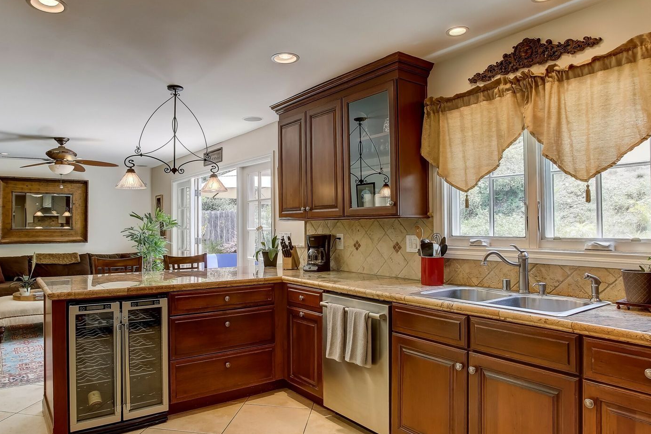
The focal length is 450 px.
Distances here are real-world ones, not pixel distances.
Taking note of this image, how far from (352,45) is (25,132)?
4.23 m

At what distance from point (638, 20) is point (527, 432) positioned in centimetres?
198

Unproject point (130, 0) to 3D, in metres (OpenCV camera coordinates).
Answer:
(-0.97, -1.07, 2.19)

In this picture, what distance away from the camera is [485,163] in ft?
9.21

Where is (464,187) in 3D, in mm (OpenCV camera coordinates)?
(859, -179, 2914)

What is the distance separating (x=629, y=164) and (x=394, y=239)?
4.86 feet

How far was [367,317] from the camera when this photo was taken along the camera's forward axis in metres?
2.63

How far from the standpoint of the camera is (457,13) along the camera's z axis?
8.21ft

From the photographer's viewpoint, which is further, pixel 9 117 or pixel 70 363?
pixel 9 117

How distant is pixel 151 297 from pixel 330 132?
1.76 metres

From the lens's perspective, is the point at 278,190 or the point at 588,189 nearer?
the point at 588,189

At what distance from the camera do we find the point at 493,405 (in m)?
2.10

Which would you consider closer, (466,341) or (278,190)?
(466,341)

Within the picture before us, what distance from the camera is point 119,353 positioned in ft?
8.75

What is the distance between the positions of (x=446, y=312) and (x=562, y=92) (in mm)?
1322

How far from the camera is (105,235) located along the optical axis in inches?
303

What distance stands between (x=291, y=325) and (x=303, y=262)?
43.2 inches

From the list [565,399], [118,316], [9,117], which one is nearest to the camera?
[565,399]

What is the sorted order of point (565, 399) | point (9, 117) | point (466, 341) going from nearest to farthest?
point (565, 399) < point (466, 341) < point (9, 117)

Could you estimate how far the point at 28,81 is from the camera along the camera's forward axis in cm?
328

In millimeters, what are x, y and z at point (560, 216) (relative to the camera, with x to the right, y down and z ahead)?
(1289, 2, 2603)

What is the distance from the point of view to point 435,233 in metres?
3.13

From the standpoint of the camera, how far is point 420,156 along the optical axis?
3124 mm
